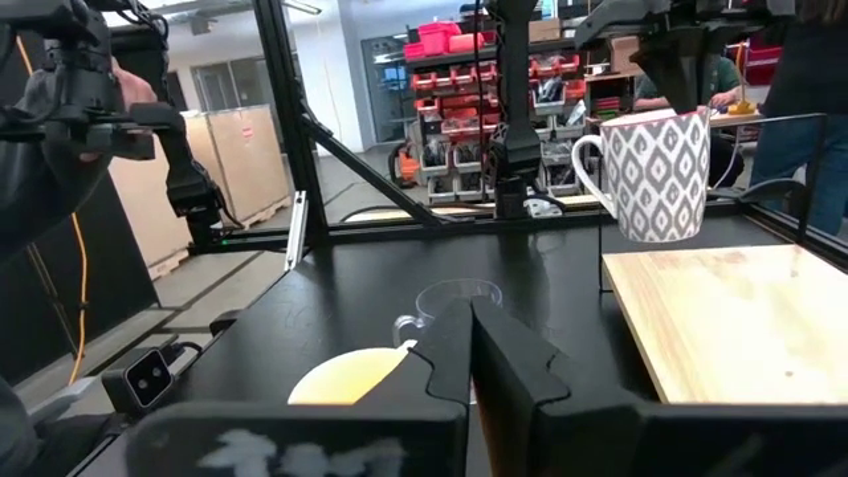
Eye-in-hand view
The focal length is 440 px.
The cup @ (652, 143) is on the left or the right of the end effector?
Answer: I'm going with right.
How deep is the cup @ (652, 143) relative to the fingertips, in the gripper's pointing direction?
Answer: I'd say 251 millimetres.
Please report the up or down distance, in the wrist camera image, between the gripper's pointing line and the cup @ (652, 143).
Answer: Approximately 7 millimetres up.
